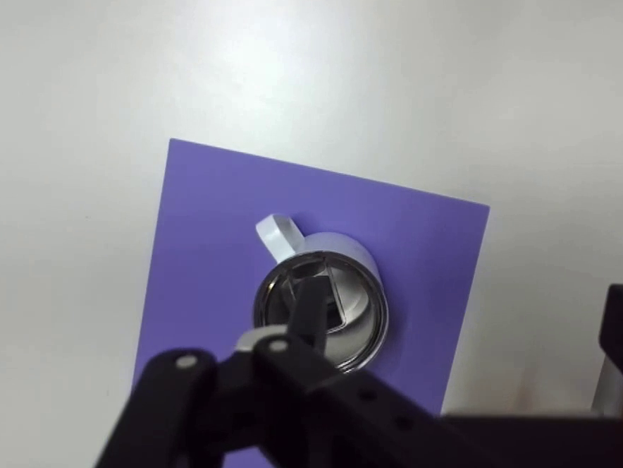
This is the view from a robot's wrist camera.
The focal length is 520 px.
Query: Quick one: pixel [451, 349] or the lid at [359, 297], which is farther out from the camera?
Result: pixel [451, 349]
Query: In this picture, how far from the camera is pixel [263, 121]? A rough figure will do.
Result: 422mm
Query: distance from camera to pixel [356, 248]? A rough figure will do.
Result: 381mm
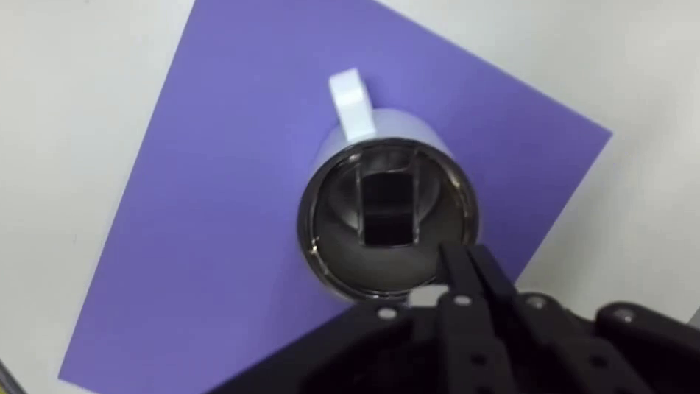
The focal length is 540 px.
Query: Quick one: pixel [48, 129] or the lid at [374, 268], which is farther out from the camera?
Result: pixel [48, 129]
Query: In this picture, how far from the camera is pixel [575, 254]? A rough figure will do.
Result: 359mm
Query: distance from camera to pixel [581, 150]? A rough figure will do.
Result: 338mm
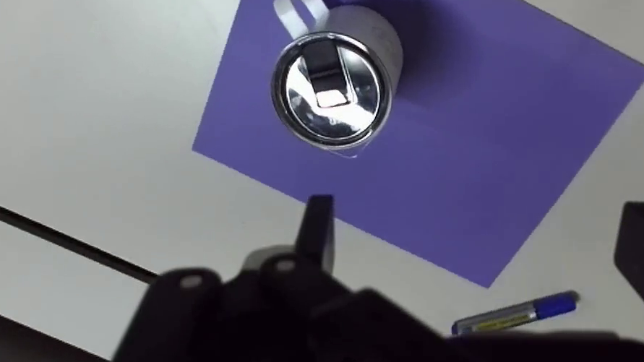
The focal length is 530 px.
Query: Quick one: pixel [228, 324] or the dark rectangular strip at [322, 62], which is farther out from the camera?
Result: the dark rectangular strip at [322, 62]
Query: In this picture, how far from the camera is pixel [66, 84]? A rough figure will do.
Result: 539mm
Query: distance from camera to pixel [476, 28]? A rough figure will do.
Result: 420mm
